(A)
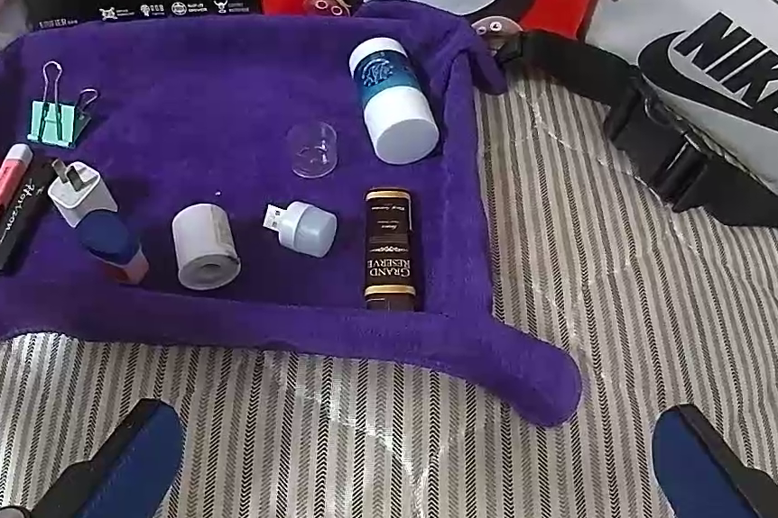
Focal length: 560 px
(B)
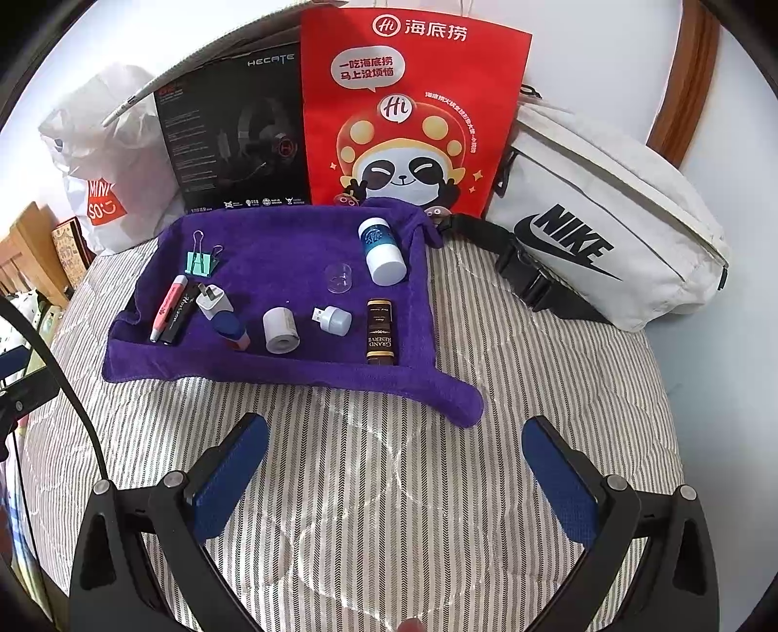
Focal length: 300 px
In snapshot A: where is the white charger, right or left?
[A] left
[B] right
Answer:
[A]
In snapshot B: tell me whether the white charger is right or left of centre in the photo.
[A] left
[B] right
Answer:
[A]
